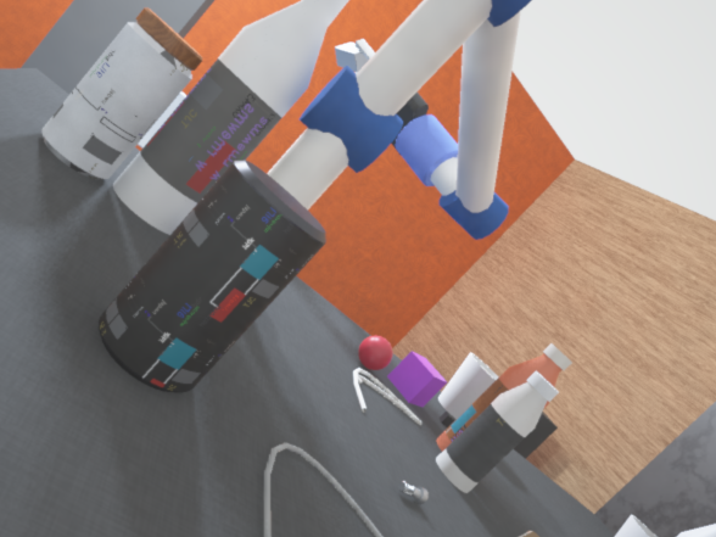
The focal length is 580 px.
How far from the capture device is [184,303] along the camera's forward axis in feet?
0.955

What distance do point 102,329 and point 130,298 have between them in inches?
0.91

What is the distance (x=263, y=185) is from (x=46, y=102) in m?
0.417

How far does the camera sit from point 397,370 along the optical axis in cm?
72.4

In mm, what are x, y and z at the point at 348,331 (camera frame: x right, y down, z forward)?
(-12, 85, 772)

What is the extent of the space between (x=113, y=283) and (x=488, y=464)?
396mm

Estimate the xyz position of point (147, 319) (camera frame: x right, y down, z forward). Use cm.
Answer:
(-10.7, 2.6, 29.3)

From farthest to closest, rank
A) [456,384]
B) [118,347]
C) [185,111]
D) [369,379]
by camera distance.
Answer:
[456,384]
[369,379]
[185,111]
[118,347]

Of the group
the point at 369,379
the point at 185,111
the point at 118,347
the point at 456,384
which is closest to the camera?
the point at 118,347

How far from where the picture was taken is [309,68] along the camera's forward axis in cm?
52.0

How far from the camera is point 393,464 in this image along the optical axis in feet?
1.607

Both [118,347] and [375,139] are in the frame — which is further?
[375,139]

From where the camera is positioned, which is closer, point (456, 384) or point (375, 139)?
point (375, 139)

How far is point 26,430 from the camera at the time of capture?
21.8 centimetres

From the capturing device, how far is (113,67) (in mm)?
464

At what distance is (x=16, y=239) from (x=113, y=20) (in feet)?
7.215

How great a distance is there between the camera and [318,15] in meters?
0.510

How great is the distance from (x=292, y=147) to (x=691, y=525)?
931 millimetres

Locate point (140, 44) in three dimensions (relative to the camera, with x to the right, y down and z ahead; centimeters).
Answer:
(-17.3, -17.8, 46.0)

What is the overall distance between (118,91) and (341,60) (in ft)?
1.768

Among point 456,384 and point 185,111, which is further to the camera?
point 456,384

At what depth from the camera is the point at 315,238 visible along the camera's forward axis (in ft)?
0.987

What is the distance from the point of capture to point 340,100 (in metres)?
0.506
